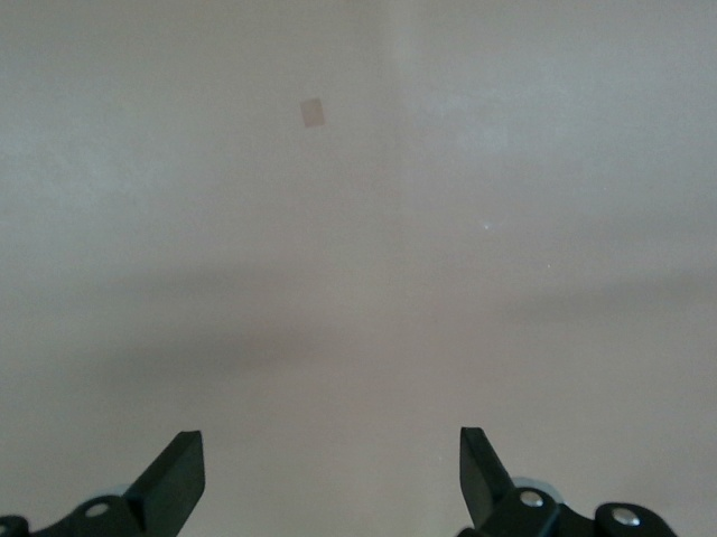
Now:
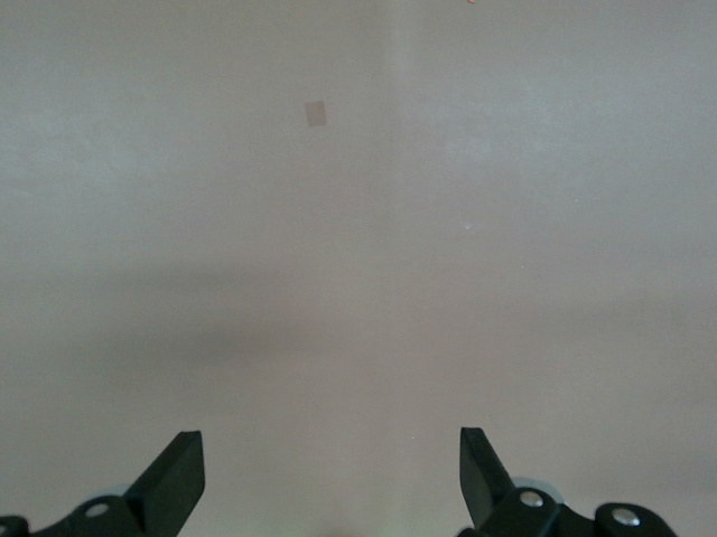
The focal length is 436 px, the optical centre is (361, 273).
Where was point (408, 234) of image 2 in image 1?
[422, 238]
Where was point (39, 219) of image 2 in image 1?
[17, 249]
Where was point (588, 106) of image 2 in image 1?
[613, 84]
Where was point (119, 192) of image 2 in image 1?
[102, 214]
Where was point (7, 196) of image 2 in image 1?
out of view
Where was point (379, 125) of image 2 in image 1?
[383, 121]
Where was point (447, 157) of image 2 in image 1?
[460, 150]
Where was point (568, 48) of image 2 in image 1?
[588, 20]
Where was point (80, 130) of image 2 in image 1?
[54, 148]
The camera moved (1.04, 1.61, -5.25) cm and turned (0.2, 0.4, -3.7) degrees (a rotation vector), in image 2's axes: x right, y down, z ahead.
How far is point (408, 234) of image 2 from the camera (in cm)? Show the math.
Match in image 1: (422, 238)
Lens distortion: small
Without the rotation = (422, 238) rotated by (-0.2, -0.4, 3.7) degrees = (421, 243)
Shift in x = 421 − 408 = 13 px
Pixels from centre = 421 − 361 = 60 px
Depth = (focal length × move right − pixels from centre × move ahead) ÷ shift = (436 × 1.04 − 60 × (-5.25)) ÷ 13 = (453.44 − (-315)) ÷ 13 = 768.44 ÷ 13 = 59.1 cm
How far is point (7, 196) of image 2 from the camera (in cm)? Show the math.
Match in image 1: out of view, so can't triangulate
Depth by eye ≈ 56.4 cm
